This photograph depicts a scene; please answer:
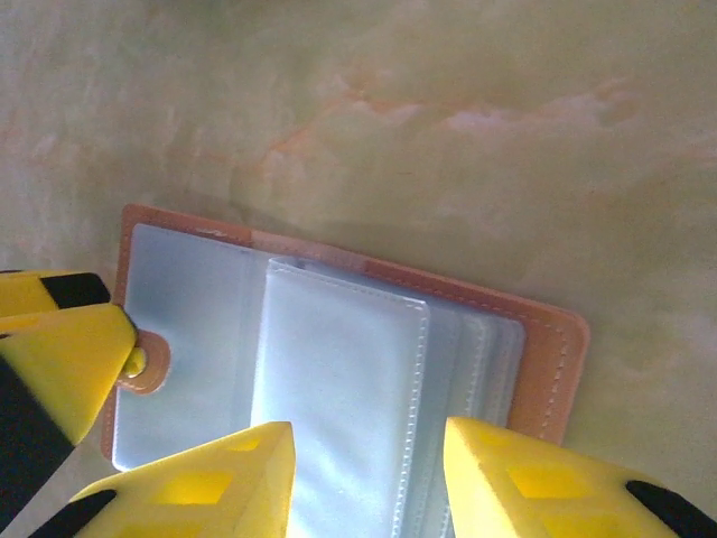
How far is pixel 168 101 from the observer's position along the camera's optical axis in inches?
6.78

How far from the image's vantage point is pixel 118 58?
18.9 centimetres

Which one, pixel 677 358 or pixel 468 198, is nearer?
pixel 677 358

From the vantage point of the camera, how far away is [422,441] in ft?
0.33

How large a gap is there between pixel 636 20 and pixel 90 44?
8.68 inches

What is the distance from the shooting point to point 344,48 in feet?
0.42

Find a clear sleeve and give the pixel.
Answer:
(336, 381)

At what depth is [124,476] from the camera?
68 millimetres

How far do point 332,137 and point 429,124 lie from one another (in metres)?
0.03

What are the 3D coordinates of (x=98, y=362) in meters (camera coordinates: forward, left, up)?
(0.127, 0.077, -0.027)

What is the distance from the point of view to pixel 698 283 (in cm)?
8.7

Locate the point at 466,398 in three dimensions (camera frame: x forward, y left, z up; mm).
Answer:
(102, -24, -30)

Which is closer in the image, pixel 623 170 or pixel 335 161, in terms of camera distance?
pixel 623 170

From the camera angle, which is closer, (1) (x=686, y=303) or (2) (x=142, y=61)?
(1) (x=686, y=303)

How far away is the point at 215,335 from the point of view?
148 millimetres

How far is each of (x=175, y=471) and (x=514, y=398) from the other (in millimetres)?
77

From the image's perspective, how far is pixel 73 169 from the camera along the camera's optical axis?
21.6 cm

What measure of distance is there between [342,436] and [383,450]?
0.039 feet
